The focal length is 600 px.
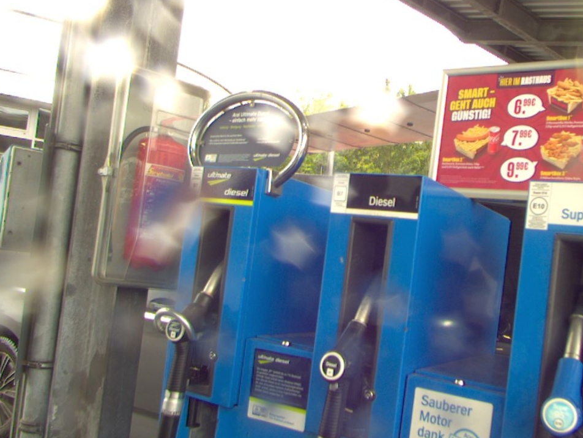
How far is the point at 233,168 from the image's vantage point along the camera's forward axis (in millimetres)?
1507

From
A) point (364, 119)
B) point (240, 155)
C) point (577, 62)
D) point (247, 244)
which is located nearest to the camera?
point (577, 62)

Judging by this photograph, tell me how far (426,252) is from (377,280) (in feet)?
2.30

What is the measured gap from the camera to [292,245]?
1.41m

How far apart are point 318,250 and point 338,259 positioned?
0.06 metres

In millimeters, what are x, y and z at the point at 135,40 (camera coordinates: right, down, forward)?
(-515, -572, 2092)

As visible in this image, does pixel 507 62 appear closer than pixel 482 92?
Yes

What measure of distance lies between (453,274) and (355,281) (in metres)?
0.47

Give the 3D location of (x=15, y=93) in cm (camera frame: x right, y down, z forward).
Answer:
(-591, -258, 1366)

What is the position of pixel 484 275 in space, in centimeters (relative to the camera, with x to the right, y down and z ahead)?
(46, 13, 139)

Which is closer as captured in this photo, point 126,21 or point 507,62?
point 507,62

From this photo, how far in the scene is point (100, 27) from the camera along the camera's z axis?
2141 millimetres

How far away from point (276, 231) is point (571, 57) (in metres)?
0.75

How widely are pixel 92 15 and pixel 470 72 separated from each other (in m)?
1.39

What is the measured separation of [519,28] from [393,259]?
1.95ft

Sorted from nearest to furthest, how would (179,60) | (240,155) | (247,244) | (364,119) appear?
1. (247,244)
2. (240,155)
3. (179,60)
4. (364,119)

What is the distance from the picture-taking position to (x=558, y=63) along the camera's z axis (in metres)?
1.31

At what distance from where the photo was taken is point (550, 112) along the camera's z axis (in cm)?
122

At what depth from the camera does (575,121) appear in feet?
3.90

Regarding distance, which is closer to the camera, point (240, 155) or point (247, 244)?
point (247, 244)

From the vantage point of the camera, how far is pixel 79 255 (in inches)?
79.9

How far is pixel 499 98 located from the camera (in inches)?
56.3

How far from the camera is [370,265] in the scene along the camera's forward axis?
1857 millimetres
